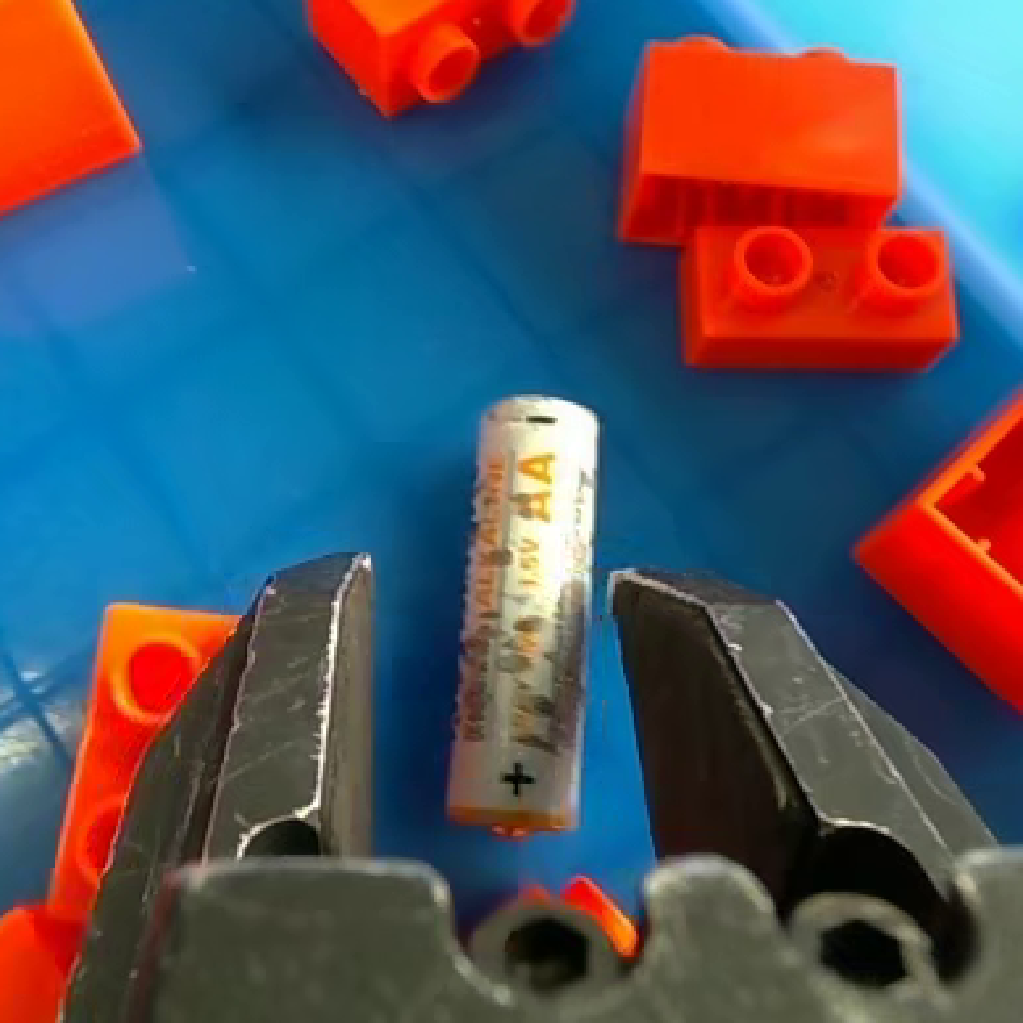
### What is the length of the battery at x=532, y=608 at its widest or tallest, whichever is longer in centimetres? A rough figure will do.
5 cm

